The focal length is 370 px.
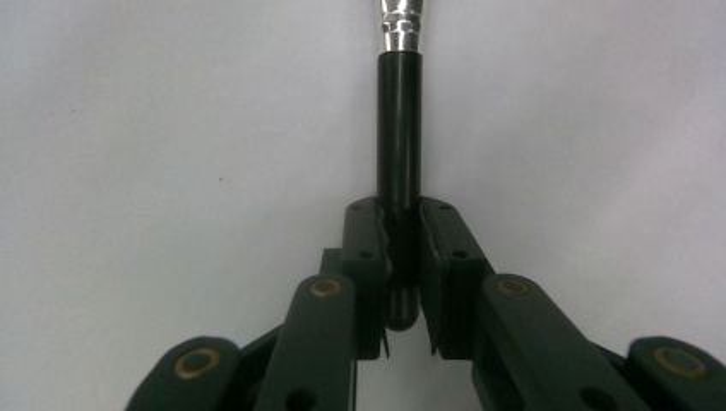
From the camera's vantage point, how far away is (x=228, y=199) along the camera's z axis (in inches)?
4.24

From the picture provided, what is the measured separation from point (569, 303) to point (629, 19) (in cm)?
8.5

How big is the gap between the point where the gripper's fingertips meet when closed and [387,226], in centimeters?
2.7

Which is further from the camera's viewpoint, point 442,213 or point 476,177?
point 476,177

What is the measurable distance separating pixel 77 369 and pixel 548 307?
132 mm

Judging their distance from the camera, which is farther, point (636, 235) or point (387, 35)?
point (636, 235)

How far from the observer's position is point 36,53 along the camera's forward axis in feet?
0.336

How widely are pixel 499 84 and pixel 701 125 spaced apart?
0.062 metres

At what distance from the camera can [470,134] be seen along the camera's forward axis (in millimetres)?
108

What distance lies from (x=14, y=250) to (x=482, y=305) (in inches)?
5.12

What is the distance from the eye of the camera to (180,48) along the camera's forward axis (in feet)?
0.338

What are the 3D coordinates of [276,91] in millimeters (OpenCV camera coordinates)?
(-25, -32, 105)

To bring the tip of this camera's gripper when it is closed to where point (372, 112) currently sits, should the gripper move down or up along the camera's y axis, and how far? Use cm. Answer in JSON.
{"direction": "up", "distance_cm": 3.4}

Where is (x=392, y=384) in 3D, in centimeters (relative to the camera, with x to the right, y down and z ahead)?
(0.9, 5.5, 11.5)

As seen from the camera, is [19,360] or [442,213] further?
[19,360]

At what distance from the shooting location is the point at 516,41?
0.346 feet

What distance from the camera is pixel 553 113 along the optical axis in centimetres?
10.8

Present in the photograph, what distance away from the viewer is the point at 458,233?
78 mm

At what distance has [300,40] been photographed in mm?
104

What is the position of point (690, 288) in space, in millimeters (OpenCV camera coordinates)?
(102, 26, 114)

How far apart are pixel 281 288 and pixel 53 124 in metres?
0.080

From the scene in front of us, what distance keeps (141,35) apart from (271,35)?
36mm

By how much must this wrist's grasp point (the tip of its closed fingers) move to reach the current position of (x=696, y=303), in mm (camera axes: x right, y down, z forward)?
(94, 23, 1)

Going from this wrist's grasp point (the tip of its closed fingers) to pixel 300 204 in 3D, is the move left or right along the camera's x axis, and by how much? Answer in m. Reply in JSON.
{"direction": "left", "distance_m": 0.028}

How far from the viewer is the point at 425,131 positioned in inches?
4.22
